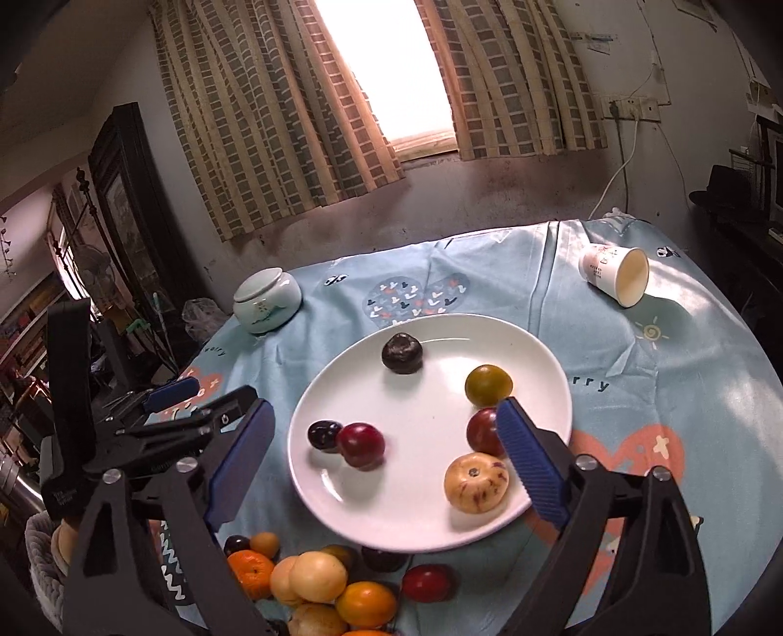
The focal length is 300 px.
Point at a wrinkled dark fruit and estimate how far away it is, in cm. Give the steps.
Location: (403, 354)
Endpoints: (387, 342), (421, 367)
Size in pixels = √((421 − 387)² + (367 − 342)²) = 42 px
True size ≈ 4.7 cm
Depth = focal length × true size / size in pixels = 300 × 4.7 / 42 = 33.6 cm
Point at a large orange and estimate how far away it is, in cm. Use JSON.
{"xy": [251, 559], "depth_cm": 16.0}
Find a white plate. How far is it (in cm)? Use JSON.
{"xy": [395, 506], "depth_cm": 20.4}
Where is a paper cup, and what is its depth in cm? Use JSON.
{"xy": [618, 272], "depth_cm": 25.8}
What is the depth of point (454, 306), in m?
0.407
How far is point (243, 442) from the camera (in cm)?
8.8
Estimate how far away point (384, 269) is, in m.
0.547
